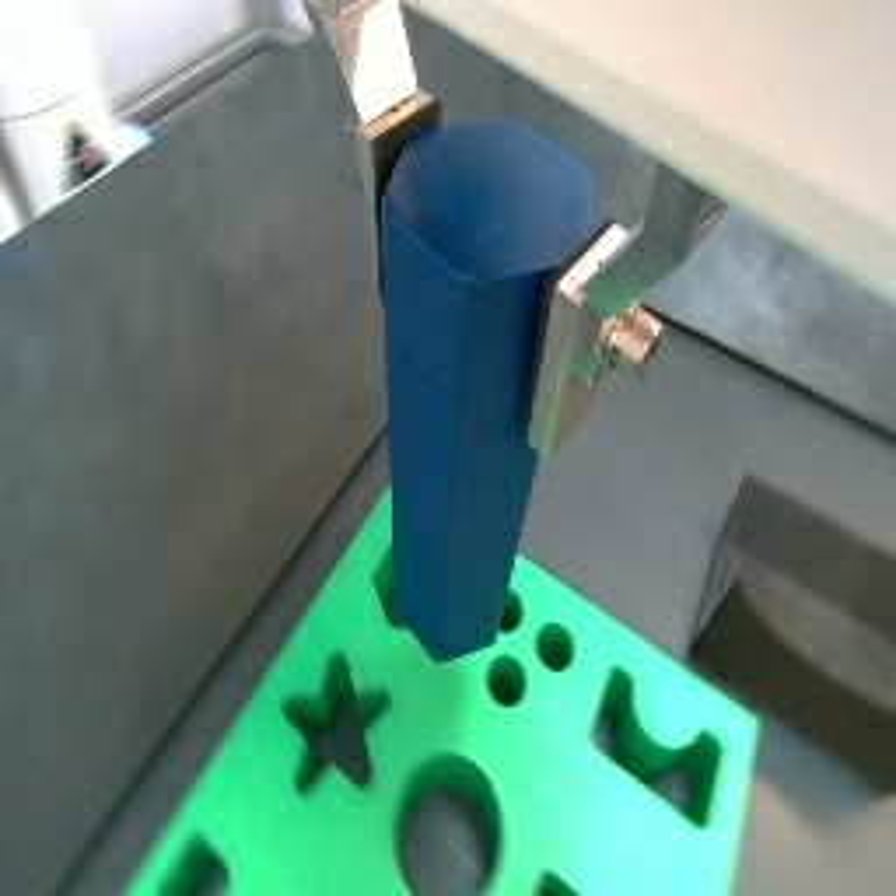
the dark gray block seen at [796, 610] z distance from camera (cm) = 36.0
